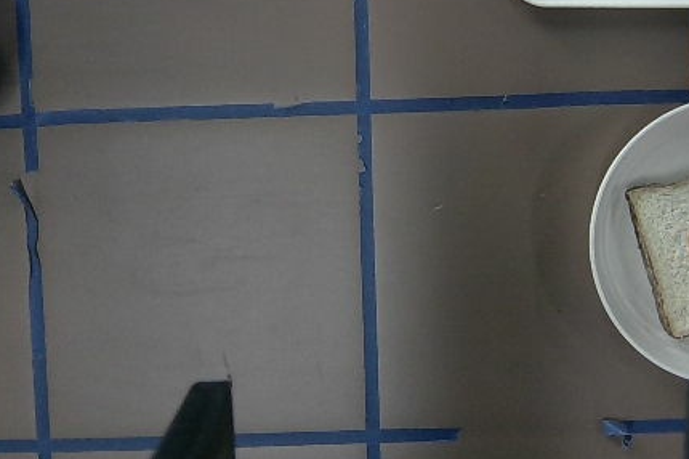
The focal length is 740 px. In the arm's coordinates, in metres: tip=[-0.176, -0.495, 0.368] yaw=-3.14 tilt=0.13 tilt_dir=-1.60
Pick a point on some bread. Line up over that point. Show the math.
Bread: at (664, 209)
Where the gripper would land: (415, 220)
Error right in the image ≈ 0.169 m
Error up in the image ≈ 0.007 m
Image right, in the arm's axes = (cos(yaw), sin(yaw)) = (cos(-3.14), sin(-3.14)) = (-1.000, -0.002)
Image up, in the arm's axes = (-sin(yaw), cos(yaw)) = (0.002, -1.000)
Move = error right * image right + error up * image up = 0.169 * (-1.000, -0.002) + 0.007 * (0.002, -1.000) = (-0.169, -0.007) m
Goal = tip + move = (-0.176, -0.495) + (-0.169, -0.007) = (-0.345, -0.502) m
Length of the move = sqrt((-0.169)^2 + (-0.007)^2) = 0.169 m
Already lined up (within 0.02 m)? 0.169 >= 0.02, so no
